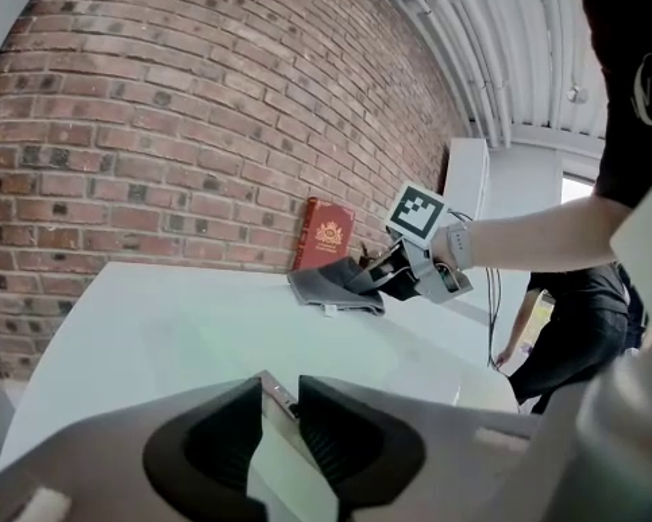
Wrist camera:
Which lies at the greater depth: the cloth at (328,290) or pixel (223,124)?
pixel (223,124)
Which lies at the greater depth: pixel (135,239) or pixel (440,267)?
pixel (135,239)
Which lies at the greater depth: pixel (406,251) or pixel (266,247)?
pixel (266,247)
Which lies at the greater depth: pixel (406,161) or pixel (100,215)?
pixel (406,161)
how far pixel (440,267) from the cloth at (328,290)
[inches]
6.9
